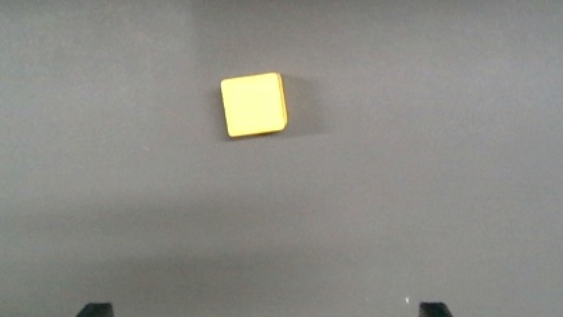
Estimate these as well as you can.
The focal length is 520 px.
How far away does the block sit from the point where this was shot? About 45 cm
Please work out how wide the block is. About 5 cm
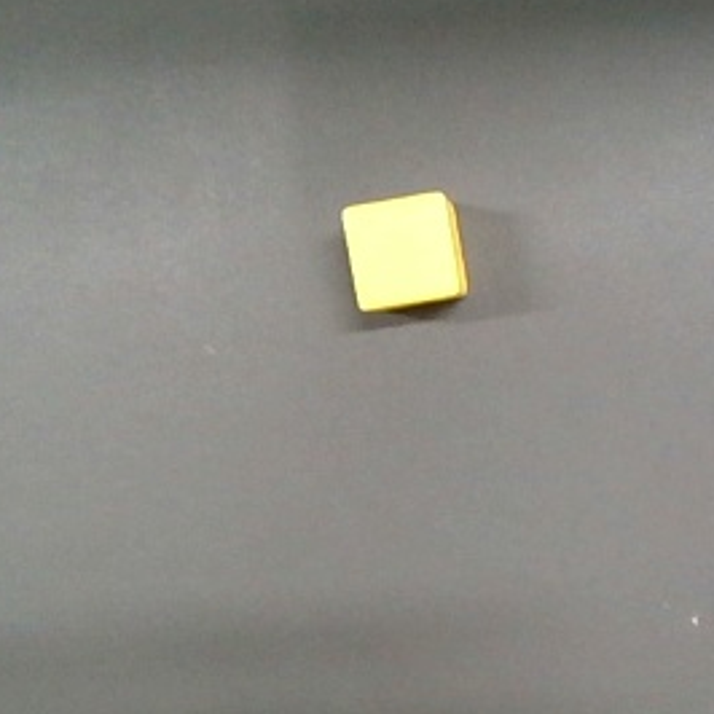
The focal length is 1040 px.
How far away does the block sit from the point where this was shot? About 49 cm
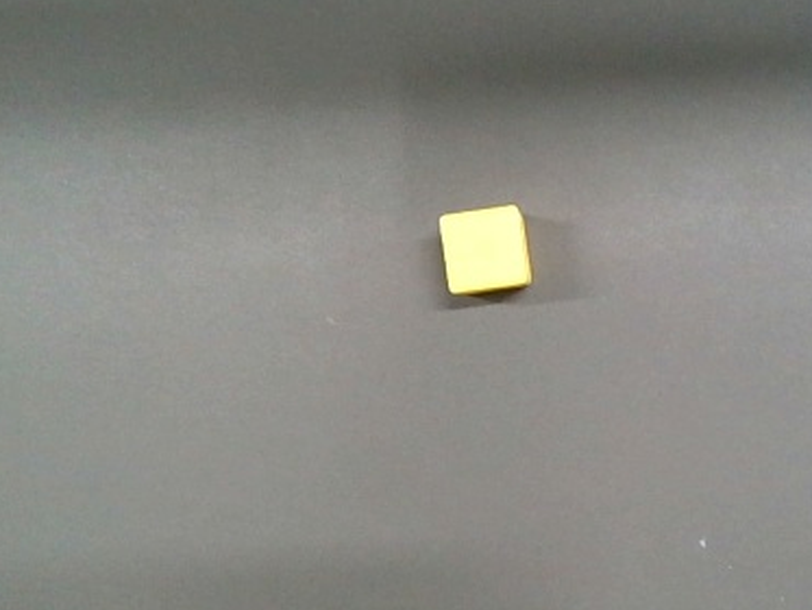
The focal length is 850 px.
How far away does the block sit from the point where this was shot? About 53 cm
